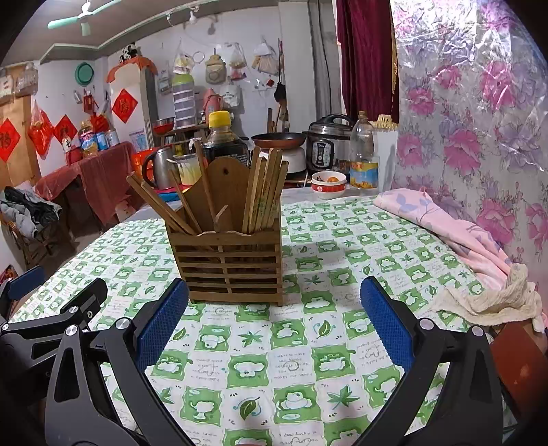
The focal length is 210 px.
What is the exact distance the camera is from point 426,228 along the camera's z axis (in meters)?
0.398

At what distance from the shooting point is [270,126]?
221.9 centimetres

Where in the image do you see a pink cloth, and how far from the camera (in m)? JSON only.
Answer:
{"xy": [452, 232], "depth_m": 0.331}

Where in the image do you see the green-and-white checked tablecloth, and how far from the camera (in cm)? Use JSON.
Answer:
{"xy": [308, 343], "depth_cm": 21.2}

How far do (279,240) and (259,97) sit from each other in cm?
231.5

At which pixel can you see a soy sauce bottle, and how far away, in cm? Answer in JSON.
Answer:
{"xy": [224, 140], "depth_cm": 28.2}

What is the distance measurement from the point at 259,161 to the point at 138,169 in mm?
2143

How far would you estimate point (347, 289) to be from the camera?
28.8 cm

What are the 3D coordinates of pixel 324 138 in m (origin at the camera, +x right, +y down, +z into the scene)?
(0.211, -0.342, 0.830)

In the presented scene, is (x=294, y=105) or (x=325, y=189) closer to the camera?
(x=325, y=189)

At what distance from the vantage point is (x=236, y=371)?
183 millimetres

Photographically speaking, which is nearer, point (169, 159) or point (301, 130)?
point (169, 159)

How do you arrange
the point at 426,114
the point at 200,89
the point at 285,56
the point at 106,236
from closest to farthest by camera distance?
the point at 426,114 → the point at 106,236 → the point at 285,56 → the point at 200,89

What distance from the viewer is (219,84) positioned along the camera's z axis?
196.2 cm

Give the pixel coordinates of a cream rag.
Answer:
(496, 298)

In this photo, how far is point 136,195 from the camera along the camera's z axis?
1.897m

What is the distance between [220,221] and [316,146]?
0.729 m

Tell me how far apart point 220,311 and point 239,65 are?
2468 mm

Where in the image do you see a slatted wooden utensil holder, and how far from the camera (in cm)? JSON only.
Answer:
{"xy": [229, 266], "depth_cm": 25.6}

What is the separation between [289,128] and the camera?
2.104 m

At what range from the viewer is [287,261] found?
36.9cm

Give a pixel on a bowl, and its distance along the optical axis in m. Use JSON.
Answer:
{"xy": [328, 184], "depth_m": 0.630}

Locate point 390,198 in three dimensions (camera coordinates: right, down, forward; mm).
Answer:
(317, -58, 515)
